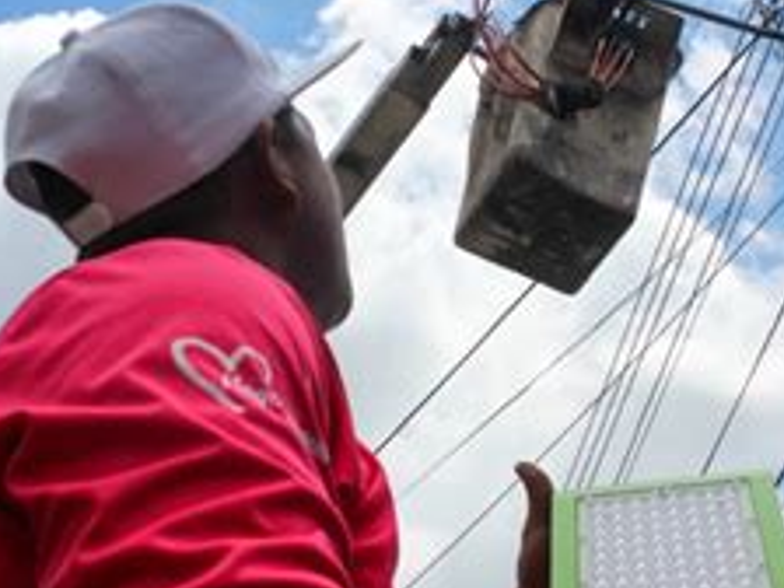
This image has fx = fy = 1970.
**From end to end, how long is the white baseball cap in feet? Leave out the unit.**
0.9

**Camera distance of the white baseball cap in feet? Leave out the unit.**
4.5

